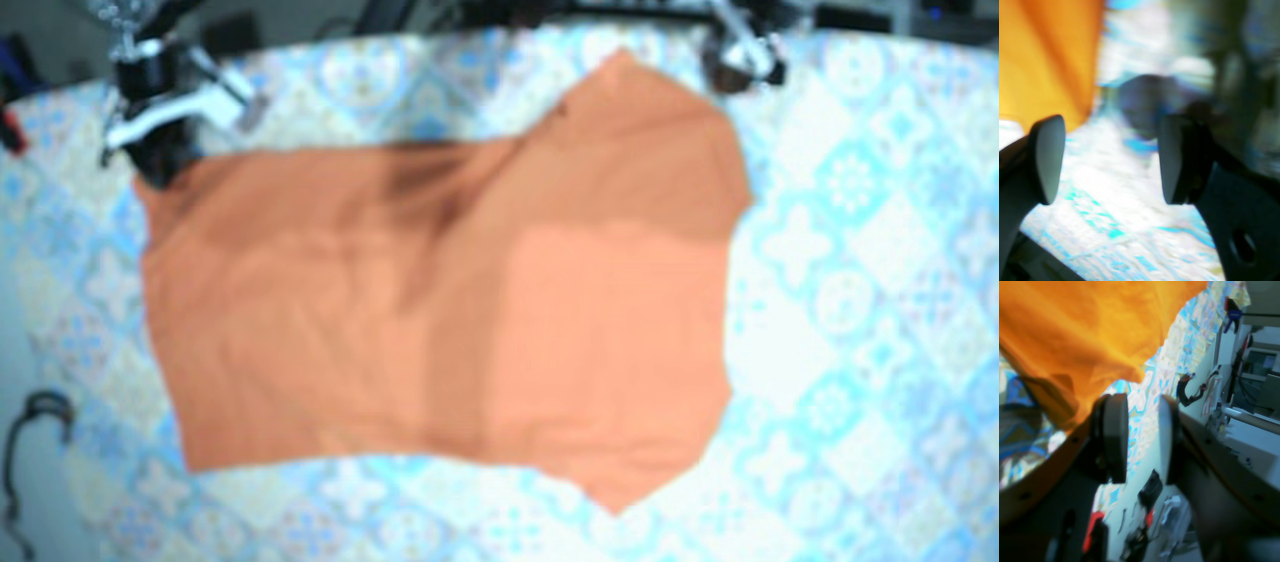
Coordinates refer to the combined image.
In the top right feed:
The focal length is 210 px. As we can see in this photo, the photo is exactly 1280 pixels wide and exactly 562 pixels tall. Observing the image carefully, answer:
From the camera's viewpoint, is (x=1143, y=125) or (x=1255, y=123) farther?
(x=1143, y=125)

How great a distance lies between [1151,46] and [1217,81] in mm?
35

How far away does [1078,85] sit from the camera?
0.466ft

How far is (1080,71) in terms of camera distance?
134mm

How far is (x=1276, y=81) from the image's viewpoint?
0.086 meters

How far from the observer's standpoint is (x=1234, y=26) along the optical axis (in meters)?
0.083

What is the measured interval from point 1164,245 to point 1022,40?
216 mm

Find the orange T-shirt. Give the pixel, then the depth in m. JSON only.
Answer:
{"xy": [1001, 55], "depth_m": 0.172}

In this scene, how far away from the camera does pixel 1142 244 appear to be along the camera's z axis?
0.239m

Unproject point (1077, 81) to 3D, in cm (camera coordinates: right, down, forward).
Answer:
(-4.3, -4.0, 14.1)

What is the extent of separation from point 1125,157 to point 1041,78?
0.091 metres

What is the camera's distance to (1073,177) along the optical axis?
9.49 inches

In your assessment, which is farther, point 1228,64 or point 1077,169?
point 1077,169

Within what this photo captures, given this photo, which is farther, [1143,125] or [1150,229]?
[1150,229]

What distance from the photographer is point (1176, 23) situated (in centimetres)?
9.2

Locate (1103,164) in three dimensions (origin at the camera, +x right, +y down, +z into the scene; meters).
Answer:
(-0.032, 0.021, 0.184)

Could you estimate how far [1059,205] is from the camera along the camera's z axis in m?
0.333

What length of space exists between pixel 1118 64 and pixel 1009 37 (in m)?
0.102
